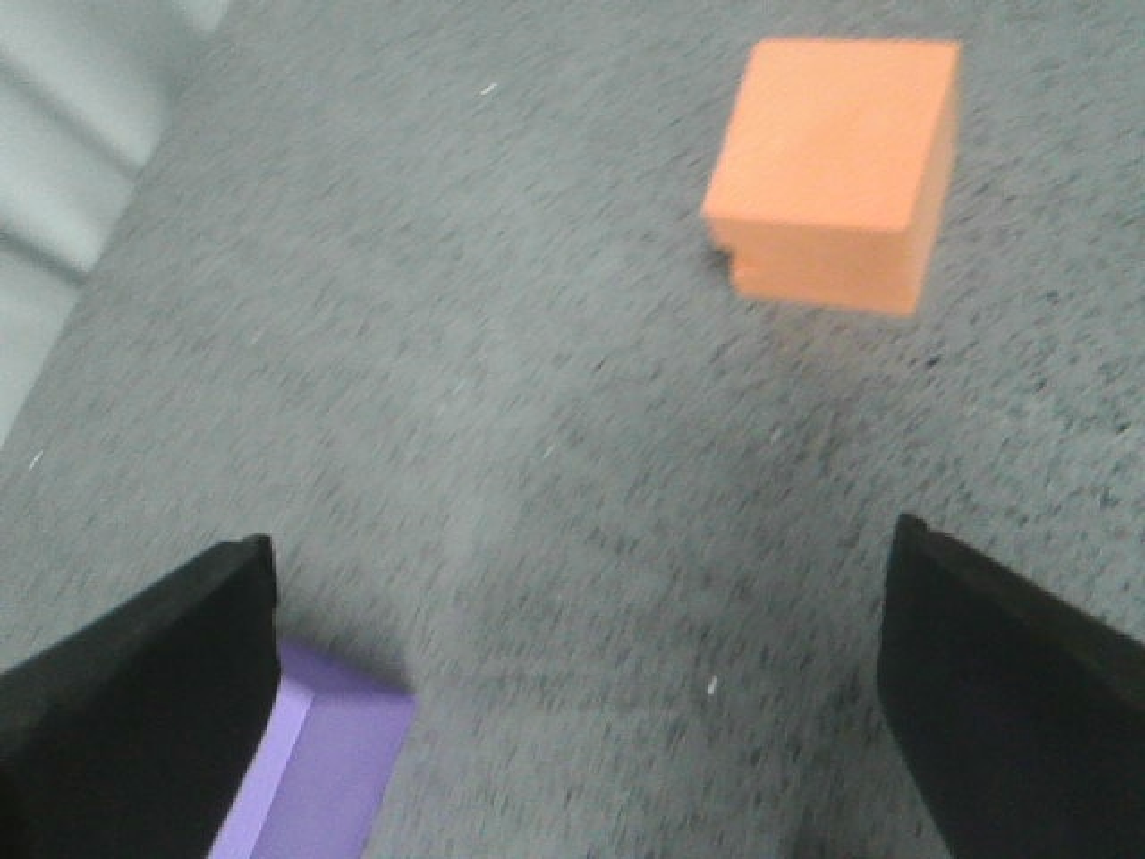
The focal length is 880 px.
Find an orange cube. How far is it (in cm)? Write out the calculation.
Location: (836, 160)
Opposite edges: (815, 302), (844, 41)
Span in pixels = sqrt((844 - 815)^2 + (302 - 41)^2) = 263 px
True span ≈ 8.2 cm
Distance from the camera = focal length * true span / span in pixels = 880 * 8.2 / 263 = 27.4 cm
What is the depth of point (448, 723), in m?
0.31
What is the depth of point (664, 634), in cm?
29.1
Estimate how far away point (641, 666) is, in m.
0.29
